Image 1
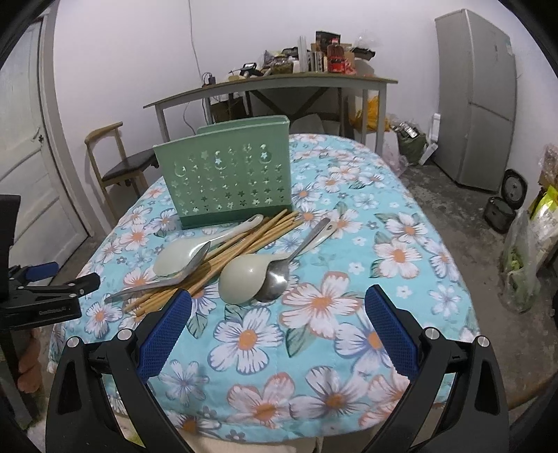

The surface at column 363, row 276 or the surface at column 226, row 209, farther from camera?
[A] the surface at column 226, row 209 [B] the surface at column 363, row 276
[A]
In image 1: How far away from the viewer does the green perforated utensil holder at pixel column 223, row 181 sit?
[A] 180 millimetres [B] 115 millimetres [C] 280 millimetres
[C]
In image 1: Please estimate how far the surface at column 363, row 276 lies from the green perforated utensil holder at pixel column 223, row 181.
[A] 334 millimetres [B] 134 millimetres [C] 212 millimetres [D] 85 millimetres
[C]
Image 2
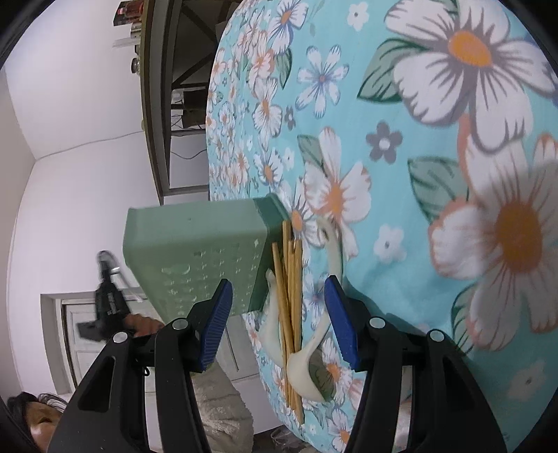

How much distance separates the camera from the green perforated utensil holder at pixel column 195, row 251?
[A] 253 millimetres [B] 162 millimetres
[B]
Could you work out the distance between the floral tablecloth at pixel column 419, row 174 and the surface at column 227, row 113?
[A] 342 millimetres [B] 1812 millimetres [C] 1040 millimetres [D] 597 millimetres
[A]
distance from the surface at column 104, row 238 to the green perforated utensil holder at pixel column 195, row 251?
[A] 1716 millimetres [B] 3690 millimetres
[A]
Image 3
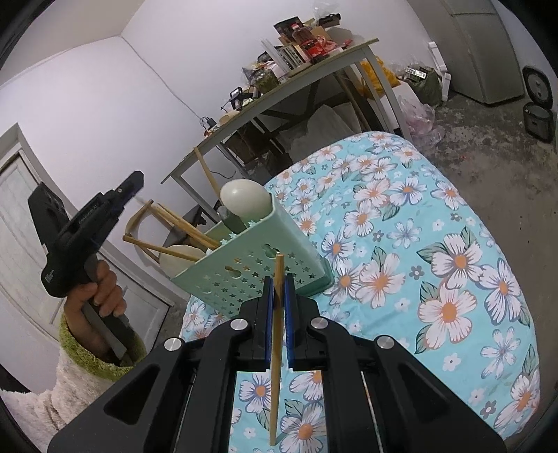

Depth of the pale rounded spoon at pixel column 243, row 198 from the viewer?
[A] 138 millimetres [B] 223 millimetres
[B]
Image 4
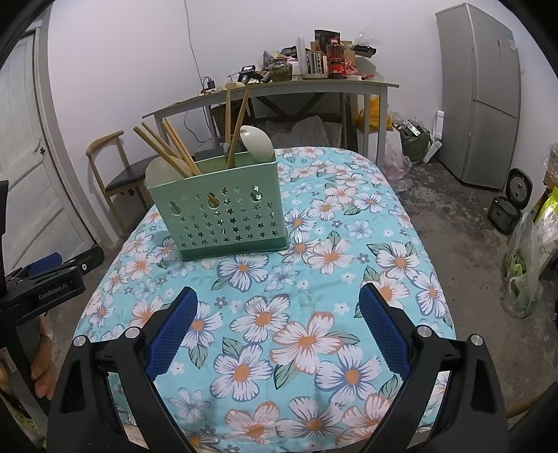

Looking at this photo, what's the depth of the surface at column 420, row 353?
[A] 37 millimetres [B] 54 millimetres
[B]
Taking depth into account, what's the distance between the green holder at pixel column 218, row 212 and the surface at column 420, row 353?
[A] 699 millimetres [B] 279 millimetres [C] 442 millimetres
[B]
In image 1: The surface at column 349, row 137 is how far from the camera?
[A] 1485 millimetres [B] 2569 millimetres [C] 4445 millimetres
[A]
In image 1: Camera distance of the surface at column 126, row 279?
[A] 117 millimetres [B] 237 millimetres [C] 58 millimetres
[B]
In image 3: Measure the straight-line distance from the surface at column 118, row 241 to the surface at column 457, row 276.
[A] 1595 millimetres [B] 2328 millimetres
[A]
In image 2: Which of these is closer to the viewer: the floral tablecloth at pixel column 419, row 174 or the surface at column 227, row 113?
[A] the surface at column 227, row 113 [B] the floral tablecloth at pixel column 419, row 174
[B]
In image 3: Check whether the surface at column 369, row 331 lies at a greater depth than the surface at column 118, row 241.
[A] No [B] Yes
[A]
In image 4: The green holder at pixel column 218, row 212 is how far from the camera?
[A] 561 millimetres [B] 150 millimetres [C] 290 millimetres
[C]
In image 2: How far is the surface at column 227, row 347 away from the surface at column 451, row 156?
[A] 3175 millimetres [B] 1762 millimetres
[B]
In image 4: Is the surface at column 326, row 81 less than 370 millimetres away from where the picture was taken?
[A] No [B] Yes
[A]
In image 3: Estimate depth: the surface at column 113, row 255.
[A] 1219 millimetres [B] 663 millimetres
[A]
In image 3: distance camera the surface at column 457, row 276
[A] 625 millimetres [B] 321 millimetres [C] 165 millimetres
[C]
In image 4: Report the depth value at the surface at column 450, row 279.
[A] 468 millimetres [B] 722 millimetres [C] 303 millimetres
[B]
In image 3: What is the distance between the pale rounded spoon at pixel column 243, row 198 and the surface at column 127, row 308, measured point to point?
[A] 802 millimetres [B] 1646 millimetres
[B]
